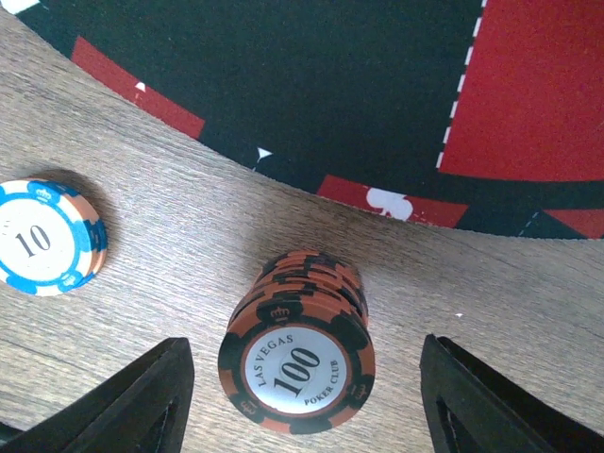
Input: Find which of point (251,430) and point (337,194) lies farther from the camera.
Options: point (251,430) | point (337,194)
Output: point (251,430)
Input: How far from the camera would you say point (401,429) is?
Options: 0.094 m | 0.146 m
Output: 0.146 m
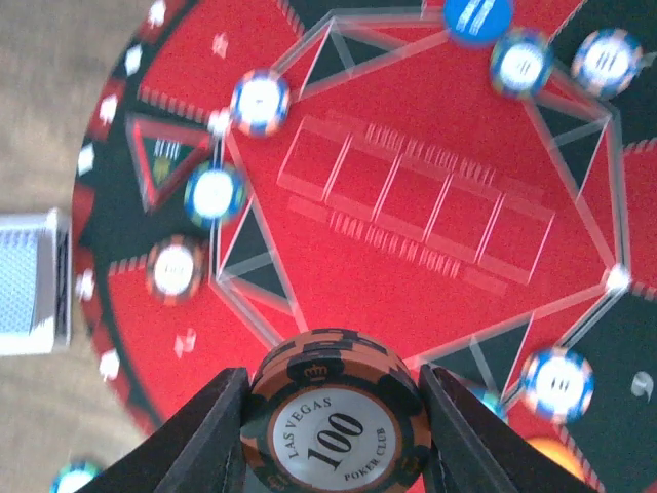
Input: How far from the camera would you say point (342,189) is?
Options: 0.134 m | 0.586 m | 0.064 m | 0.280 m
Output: 0.280 m
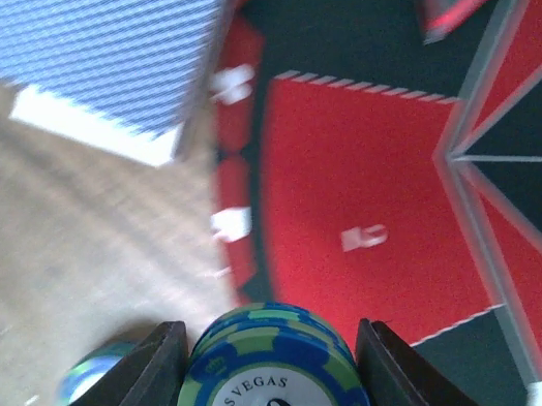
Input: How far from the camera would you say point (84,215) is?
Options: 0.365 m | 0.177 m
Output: 0.177 m
